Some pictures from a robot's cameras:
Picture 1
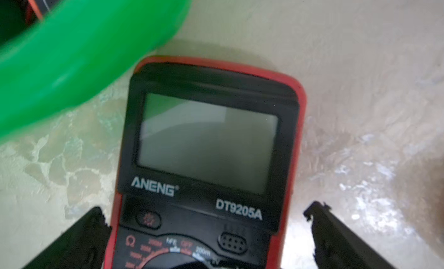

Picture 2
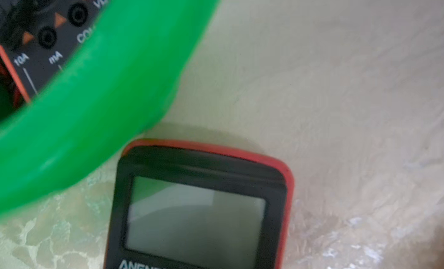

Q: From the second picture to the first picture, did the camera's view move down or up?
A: down
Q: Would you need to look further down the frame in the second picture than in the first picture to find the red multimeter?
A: yes
